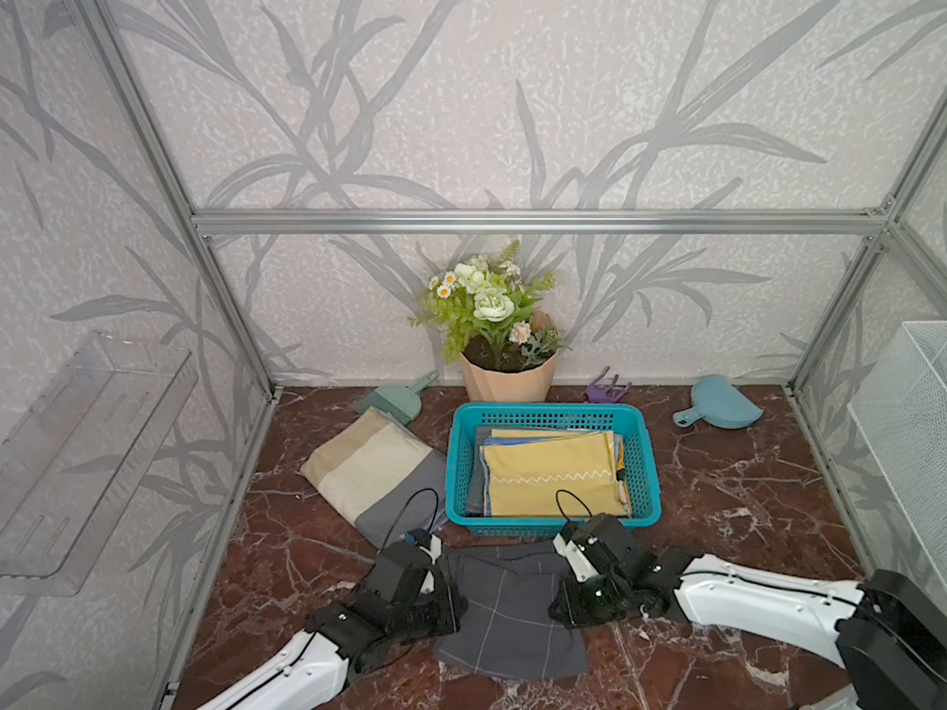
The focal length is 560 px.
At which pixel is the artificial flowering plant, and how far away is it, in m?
(483, 308), 0.914 m
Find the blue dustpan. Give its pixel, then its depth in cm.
(715, 400), 120.2 cm
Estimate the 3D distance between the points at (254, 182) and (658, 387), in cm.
87.7
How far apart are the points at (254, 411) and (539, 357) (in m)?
0.66
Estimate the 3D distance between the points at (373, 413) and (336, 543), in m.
0.28
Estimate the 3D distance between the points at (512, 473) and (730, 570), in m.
0.50
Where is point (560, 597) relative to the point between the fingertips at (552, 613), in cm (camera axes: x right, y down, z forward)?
0.8, -3.5, -3.6
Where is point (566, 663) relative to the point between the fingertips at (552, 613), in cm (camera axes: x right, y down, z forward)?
1.7, 5.6, -5.0
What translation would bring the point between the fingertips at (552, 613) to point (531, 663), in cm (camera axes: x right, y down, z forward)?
-3.4, 6.0, -4.1
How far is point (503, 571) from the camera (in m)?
0.91
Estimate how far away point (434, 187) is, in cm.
93.9
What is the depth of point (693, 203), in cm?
97.4
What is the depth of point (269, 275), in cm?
106.6
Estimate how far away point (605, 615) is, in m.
0.75
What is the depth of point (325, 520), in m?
1.02
